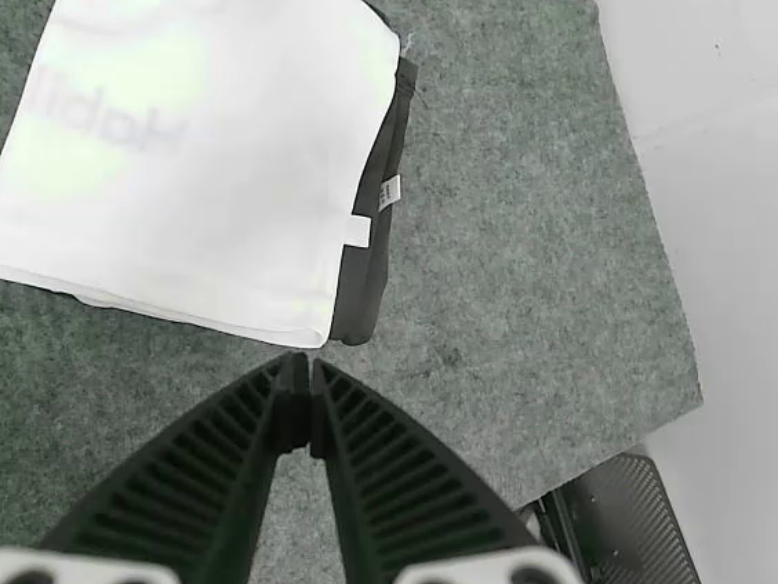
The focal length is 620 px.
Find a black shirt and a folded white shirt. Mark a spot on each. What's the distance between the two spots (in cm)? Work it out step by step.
Black shirt: at (371, 257), depth ≈ 28.6 cm
Folded white shirt: at (185, 133), depth ≈ 26.1 cm
Offset in the image plane ≈ 9.4 cm
Depth offset = 28.6 − 26.1 = 2.5 cm
Straight-line distance = √(offset in the image plane² + depth offset²) = √(9.4² + 2.5²) = 9.7 cm
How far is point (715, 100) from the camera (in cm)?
39.6
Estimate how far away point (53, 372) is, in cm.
28.7
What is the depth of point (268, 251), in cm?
26.4
